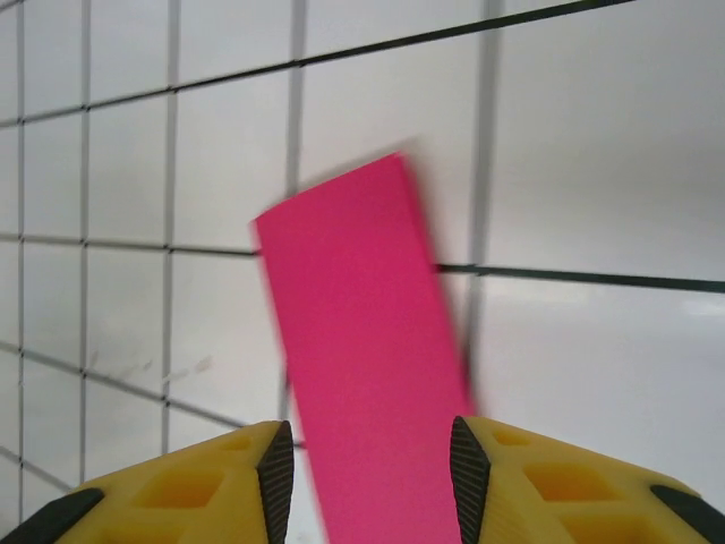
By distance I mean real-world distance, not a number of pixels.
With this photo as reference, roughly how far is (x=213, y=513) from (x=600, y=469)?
56 millimetres

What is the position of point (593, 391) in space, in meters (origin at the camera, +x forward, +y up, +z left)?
(0.166, -0.043, -0.086)

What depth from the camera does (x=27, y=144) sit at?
0.376 m

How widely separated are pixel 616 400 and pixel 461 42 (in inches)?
6.07

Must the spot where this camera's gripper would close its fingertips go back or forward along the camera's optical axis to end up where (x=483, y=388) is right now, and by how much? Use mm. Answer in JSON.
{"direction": "forward", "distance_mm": 94}

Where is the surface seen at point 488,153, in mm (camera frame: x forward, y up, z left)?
(182, 50, -52)

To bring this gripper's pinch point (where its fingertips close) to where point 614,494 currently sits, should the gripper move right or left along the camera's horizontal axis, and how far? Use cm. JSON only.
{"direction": "right", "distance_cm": 3.2}

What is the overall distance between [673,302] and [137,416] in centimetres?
32.0

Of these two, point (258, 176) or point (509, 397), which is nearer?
point (509, 397)

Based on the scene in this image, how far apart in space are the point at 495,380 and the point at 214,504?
0.146m

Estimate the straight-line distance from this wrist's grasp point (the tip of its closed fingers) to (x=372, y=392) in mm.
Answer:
122

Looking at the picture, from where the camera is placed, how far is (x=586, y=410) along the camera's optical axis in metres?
0.168

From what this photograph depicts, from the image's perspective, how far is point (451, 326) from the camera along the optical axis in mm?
193

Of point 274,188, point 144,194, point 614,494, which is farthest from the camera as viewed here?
point 144,194

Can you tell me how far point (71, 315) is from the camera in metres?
0.349

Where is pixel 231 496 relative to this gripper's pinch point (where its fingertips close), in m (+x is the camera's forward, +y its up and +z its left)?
(-0.031, 0.004, 0.020)

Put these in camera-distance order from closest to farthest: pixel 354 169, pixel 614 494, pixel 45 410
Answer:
pixel 614 494 → pixel 354 169 → pixel 45 410

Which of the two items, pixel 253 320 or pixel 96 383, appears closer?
pixel 253 320

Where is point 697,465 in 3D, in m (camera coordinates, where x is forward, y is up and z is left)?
(0.151, -0.064, -0.114)

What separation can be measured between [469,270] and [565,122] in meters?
0.067

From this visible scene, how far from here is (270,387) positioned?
0.247m

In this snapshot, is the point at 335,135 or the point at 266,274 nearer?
the point at 335,135

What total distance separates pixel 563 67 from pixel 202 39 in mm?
207

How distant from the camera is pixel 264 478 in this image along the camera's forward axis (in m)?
0.073

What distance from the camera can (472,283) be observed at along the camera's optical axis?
0.188m

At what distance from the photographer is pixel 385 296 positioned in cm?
20.7

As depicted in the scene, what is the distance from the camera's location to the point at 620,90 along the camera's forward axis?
0.519 feet
